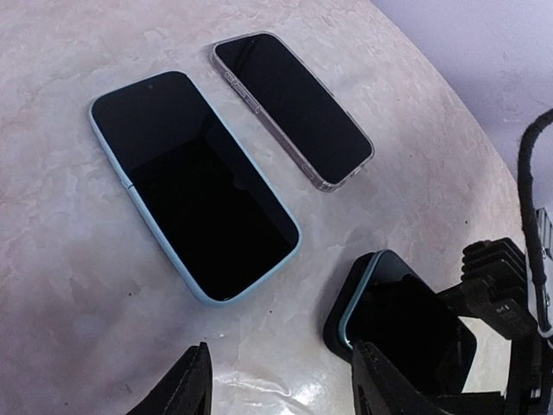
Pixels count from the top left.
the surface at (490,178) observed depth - 36.2 centimetres.
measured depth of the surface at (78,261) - 13.8 centimetres.
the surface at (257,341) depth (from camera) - 16.2 centimetres.
